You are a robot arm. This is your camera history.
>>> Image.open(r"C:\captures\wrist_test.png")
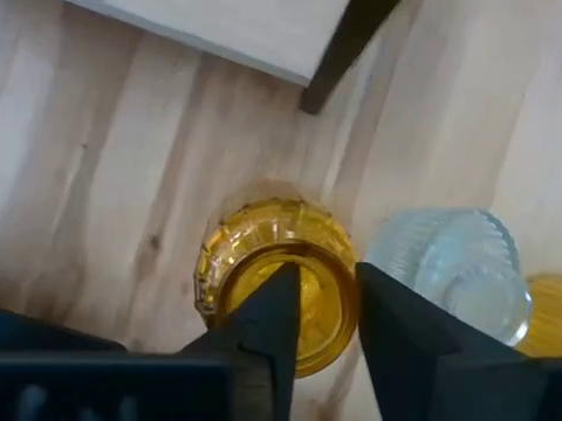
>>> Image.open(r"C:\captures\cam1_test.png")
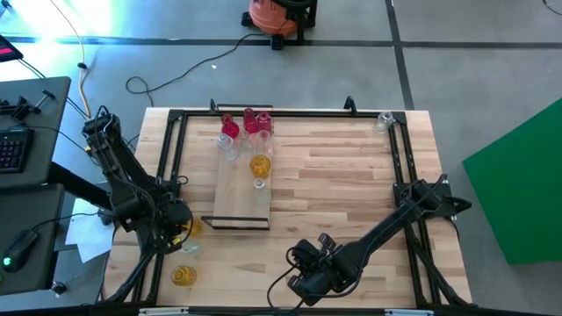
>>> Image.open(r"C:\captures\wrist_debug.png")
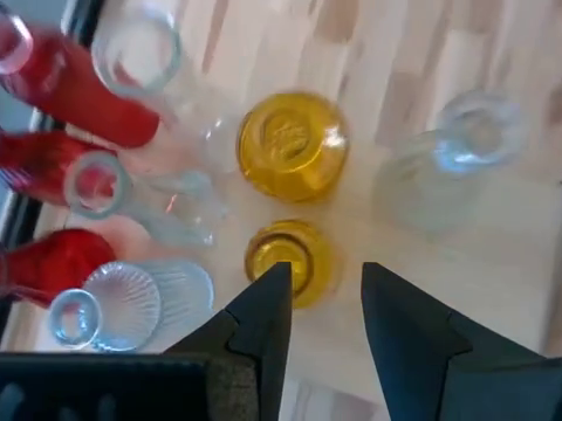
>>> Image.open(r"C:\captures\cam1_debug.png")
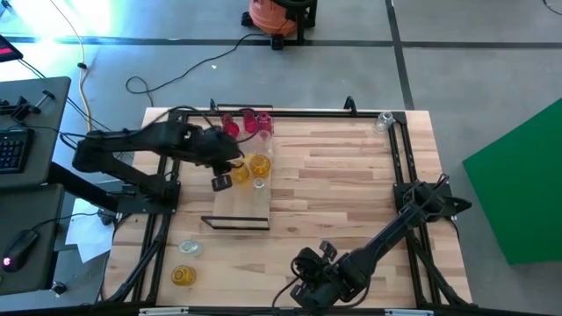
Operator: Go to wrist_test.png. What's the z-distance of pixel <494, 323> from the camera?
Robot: ~5 in
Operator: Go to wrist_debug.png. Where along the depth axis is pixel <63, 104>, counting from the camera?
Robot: ~10 in
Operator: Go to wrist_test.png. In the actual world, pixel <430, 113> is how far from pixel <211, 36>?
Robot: ~5 in
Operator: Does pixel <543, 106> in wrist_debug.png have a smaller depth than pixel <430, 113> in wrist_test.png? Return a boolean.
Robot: false
